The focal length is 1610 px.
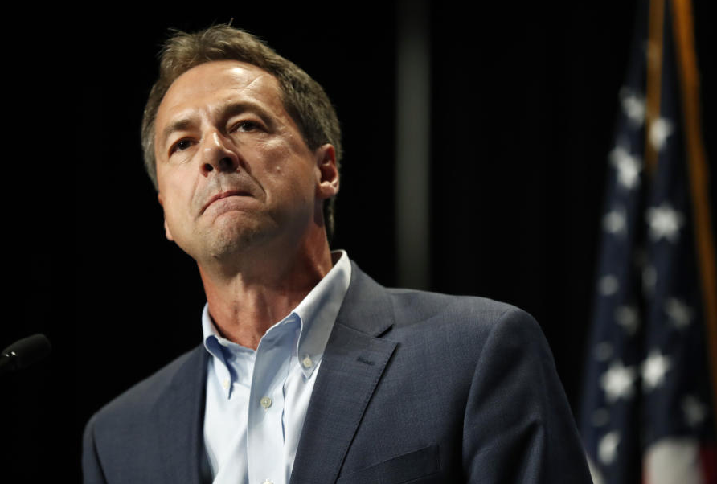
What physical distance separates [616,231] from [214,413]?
9.77ft

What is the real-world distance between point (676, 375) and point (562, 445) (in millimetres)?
2731

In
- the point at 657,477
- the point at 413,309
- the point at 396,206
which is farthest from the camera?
the point at 396,206

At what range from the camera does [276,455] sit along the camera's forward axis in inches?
123

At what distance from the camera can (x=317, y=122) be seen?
12.9ft

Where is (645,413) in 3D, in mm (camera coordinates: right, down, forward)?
(1023, 613, 5755)

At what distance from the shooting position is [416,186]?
738cm

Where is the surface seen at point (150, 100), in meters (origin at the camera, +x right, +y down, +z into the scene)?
(-0.52, -0.36, 4.05)

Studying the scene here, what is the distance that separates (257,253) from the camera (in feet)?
11.2

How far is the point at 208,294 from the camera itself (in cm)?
375

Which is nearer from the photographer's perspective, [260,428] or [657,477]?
[260,428]

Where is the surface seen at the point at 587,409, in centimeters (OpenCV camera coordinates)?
(85, 62, 595)

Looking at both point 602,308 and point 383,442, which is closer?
point 383,442

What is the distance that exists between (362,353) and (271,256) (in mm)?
351

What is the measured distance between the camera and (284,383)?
3.28m

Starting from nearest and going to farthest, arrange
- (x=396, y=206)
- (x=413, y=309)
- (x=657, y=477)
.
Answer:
(x=413, y=309) → (x=657, y=477) → (x=396, y=206)

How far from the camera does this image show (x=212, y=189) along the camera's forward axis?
3.33 metres

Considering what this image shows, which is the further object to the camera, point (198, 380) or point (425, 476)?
point (198, 380)

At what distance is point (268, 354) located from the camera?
332 cm

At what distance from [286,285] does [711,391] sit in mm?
2359

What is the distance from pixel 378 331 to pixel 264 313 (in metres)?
0.33

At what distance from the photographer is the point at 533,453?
109 inches

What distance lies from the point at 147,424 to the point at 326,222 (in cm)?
89
